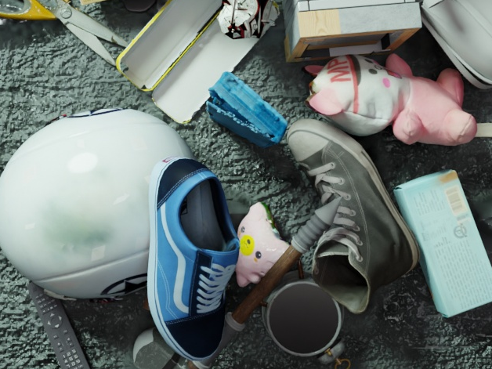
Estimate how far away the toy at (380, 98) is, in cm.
90.6
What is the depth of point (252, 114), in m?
0.811
